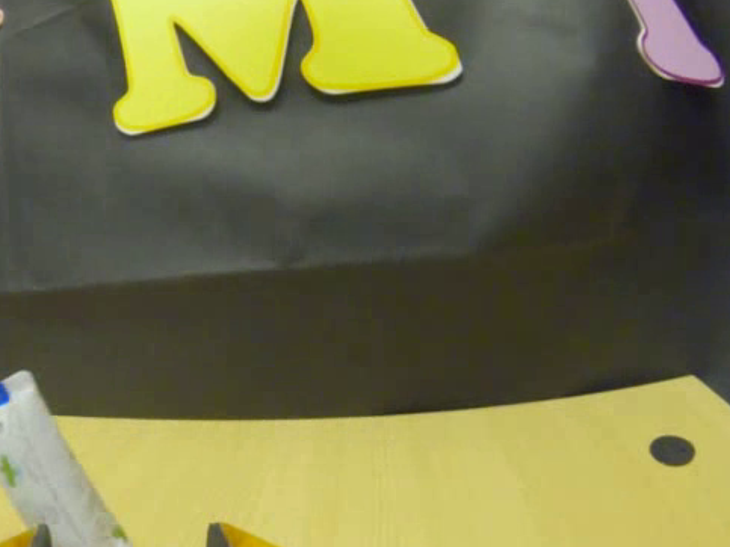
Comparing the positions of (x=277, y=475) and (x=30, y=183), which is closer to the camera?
(x=277, y=475)

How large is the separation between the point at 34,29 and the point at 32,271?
0.34 m

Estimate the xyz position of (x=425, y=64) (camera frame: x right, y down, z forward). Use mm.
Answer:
(79, -215, 419)

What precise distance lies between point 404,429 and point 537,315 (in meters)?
0.17

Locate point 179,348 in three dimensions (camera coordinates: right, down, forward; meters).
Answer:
(-0.177, 0.082, 0.433)

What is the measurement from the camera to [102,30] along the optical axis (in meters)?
0.42

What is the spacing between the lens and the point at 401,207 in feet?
1.40

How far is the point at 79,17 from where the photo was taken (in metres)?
0.42

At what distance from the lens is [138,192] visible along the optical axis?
42.6 cm

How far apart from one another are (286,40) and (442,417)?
423 millimetres

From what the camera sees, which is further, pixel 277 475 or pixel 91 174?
pixel 91 174

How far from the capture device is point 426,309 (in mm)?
439

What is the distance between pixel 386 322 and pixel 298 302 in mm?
82

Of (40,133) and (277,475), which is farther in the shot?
(40,133)

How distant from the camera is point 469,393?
0.46m

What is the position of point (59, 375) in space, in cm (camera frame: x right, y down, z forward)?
(-32.4, 12.6, 43.4)

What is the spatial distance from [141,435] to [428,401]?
0.28 metres

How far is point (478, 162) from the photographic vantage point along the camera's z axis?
0.42 m

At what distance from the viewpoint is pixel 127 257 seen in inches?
16.61

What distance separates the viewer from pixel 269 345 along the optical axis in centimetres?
43.6

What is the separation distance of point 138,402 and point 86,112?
36.0cm
